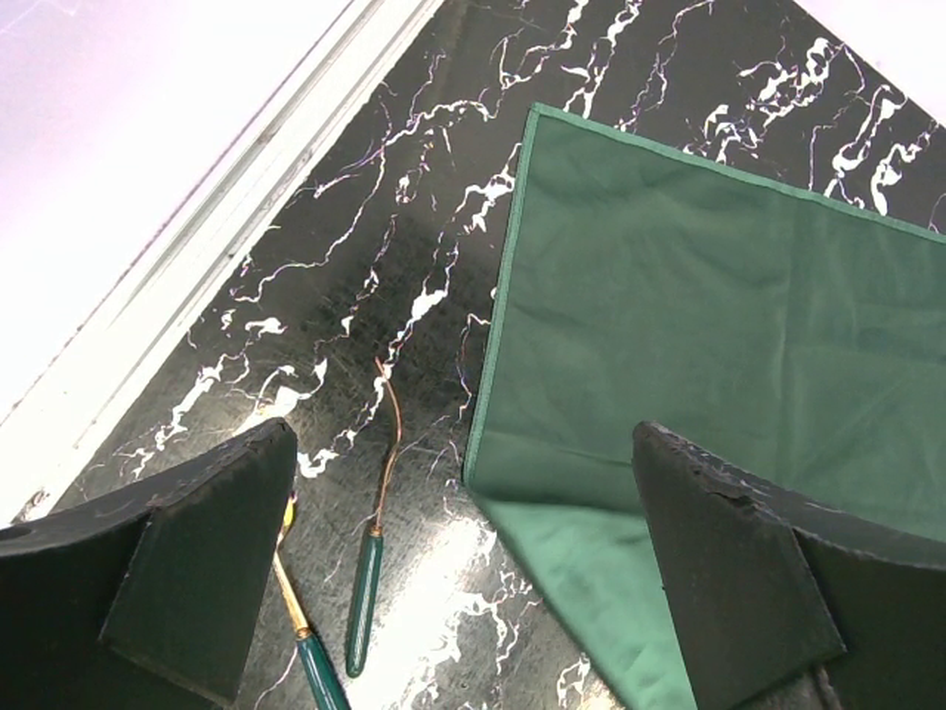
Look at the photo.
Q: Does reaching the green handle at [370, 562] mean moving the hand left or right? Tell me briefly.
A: I'd say left.
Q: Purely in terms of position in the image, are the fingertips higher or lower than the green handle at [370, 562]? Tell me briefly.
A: The fingertips are higher in the image.
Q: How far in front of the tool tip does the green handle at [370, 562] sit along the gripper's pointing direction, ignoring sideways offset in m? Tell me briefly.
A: Estimated 0.052 m.
